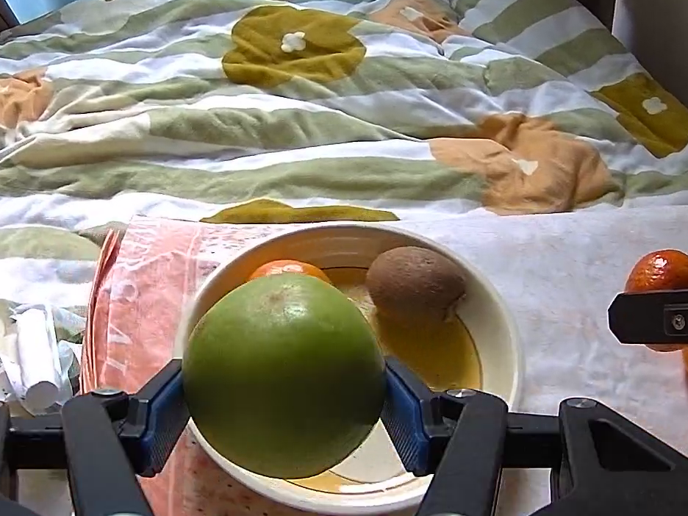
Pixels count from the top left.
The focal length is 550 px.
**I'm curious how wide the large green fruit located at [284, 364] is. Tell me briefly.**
Approximately 4.6 centimetres.

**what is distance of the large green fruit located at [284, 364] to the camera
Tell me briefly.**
It's roughly 11.4 centimetres from the lens.

